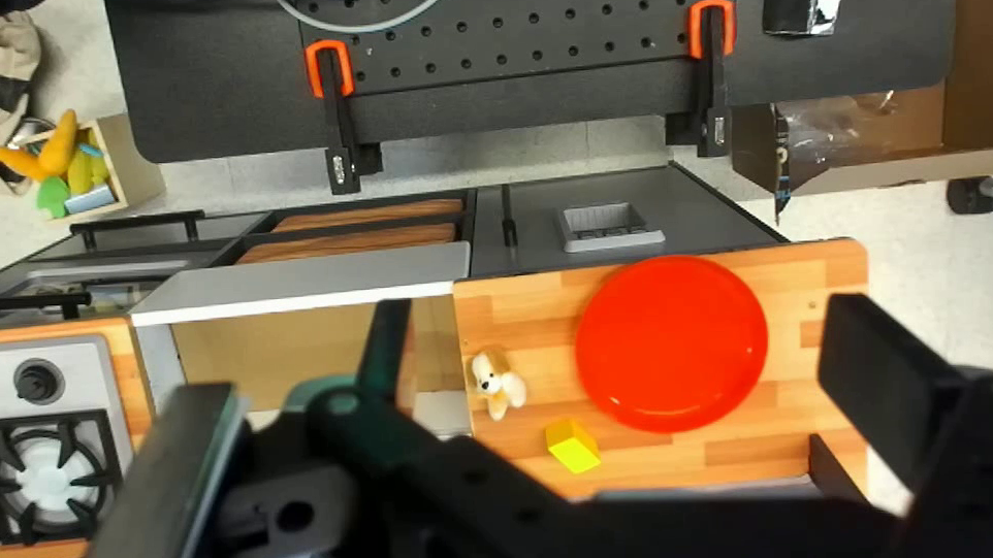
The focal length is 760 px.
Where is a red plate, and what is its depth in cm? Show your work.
Pixel: (674, 329)
Edge pixels: (576, 344), (767, 344)
Size in the image = 767 - 576 = 191 px
Real size ≈ 18.1 cm
Distance = focal length · real size / size in the image = 760 · 18.1 / 191 = 72.0 cm
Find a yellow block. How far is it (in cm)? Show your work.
Pixel: (573, 448)
Edge pixels: (550, 423), (593, 466)
Size in the image = √((593 - 550)² + (466 - 423)²) = 61 px
Real size ≈ 5.7 cm
Distance = focal length · real size / size in the image = 760 · 5.7 / 61 = 71.0 cm
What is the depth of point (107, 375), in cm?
75.1
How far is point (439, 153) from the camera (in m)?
1.26
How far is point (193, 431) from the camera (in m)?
0.10
